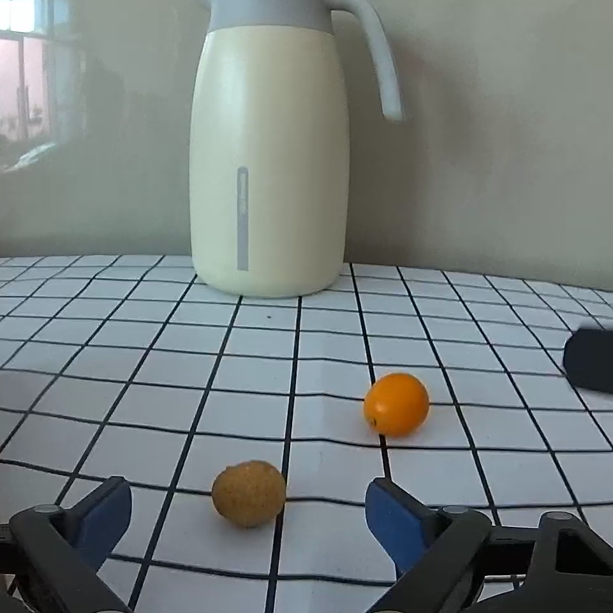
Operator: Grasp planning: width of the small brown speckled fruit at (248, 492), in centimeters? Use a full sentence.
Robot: A grasp on the small brown speckled fruit at (248, 492) requires a jaw opening of about 3cm.
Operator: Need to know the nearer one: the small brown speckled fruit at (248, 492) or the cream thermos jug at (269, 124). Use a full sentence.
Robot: Between the cream thermos jug at (269, 124) and the small brown speckled fruit at (248, 492), the nearer to the camera turns out to be the small brown speckled fruit.
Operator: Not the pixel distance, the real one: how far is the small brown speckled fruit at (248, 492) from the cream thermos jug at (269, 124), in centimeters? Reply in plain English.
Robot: Straight-line distance, the small brown speckled fruit at (248, 492) to the cream thermos jug at (269, 124): 26cm.
